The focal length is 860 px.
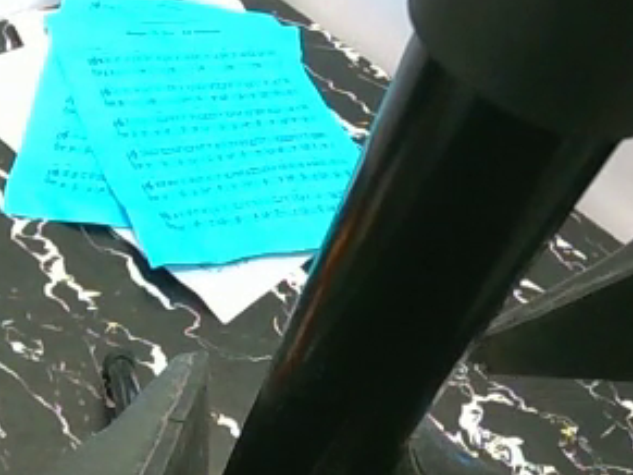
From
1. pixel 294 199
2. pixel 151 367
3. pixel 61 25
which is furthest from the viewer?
pixel 61 25

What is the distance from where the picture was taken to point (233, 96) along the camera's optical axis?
2.323 feet

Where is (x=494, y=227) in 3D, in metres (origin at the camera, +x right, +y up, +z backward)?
(0.016, 0.001, -0.076)

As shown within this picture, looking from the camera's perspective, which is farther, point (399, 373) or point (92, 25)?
point (92, 25)

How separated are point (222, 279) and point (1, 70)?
259 mm

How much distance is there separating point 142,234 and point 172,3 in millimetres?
300

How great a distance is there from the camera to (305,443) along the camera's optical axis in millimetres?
101

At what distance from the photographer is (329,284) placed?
0.089 metres

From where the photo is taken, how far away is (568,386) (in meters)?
0.582

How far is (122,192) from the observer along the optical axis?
595mm

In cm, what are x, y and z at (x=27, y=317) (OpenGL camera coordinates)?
(-17.5, -4.8, -50.8)

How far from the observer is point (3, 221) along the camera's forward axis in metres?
0.556

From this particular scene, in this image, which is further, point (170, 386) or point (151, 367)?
point (151, 367)

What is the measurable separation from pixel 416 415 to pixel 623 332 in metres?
0.130

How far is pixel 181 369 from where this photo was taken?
13.9cm

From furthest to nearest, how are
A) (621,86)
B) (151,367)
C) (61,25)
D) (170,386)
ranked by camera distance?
(61,25), (151,367), (170,386), (621,86)

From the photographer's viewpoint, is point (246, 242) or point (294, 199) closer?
point (246, 242)

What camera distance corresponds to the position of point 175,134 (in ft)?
2.151

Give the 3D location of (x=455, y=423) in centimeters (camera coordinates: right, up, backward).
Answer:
(8.7, -11.7, -53.4)

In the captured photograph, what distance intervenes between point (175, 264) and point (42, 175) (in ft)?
0.394

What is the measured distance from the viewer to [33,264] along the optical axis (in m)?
0.537

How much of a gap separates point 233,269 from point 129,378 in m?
0.115

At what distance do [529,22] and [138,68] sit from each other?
66.9cm
